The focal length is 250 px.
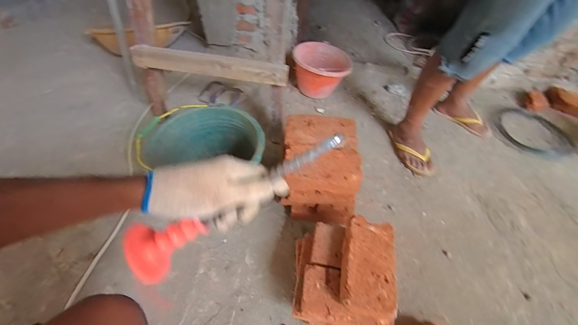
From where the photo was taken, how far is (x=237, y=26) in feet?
3.534

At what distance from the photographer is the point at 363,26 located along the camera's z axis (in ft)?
4.691

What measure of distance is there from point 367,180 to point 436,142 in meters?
0.346

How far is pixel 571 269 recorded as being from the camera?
68.9 centimetres

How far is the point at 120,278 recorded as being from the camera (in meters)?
0.660

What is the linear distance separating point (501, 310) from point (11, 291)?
1252 millimetres

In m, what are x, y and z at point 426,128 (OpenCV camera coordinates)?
(0.559, -0.140, 1.008)

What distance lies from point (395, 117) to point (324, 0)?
3.226 ft

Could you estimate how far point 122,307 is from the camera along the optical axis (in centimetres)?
26.3

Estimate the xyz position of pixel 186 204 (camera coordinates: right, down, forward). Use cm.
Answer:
(-11.5, 4.7, 27.7)

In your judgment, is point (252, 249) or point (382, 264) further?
point (252, 249)

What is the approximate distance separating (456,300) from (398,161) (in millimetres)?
456

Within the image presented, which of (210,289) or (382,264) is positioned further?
(210,289)

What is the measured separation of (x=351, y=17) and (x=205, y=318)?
5.355 feet

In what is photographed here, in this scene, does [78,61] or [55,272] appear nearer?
[55,272]

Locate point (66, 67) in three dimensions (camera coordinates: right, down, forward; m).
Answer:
(-1.030, -0.443, 1.147)

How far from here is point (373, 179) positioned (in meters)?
0.889

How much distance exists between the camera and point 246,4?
0.999 meters

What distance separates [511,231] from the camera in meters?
0.769

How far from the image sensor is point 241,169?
0.315 meters

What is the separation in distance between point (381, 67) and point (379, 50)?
6.10 inches

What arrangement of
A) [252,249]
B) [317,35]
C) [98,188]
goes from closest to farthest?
[98,188], [252,249], [317,35]

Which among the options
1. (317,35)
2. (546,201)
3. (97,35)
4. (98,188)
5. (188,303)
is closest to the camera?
(98,188)
